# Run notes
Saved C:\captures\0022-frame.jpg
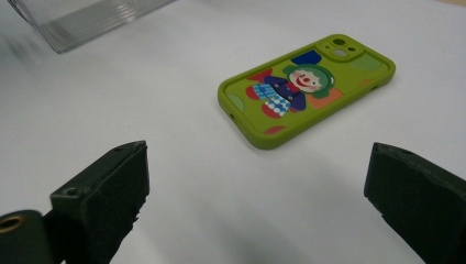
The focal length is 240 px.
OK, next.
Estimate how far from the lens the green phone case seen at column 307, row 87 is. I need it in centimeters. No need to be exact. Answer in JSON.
{"result_cm": 20}
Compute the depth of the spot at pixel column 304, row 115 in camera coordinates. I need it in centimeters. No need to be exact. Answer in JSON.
{"result_cm": 18}
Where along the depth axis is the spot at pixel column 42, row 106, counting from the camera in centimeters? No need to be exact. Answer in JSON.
{"result_cm": 23}
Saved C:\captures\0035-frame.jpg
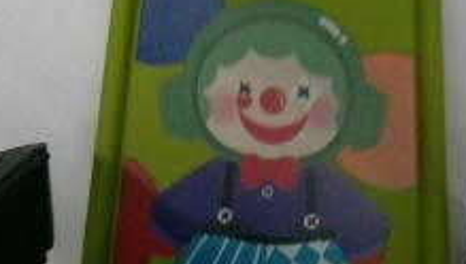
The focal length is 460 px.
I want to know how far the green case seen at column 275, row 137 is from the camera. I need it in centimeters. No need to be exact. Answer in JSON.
{"result_cm": 10}
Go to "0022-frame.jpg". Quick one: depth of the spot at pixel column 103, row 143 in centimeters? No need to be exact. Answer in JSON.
{"result_cm": 19}
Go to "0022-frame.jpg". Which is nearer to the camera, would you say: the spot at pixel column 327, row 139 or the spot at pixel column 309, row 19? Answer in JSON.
{"result": "spot at pixel column 327, row 139"}
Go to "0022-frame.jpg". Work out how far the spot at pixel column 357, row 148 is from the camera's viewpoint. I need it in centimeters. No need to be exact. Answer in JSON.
{"result_cm": 17}
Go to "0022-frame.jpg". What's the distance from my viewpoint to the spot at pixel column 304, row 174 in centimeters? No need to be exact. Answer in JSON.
{"result_cm": 16}
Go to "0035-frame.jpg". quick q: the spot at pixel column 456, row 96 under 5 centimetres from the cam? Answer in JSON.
{"result": false}
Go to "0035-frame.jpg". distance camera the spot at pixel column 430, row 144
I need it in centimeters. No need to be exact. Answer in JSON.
{"result_cm": 10}
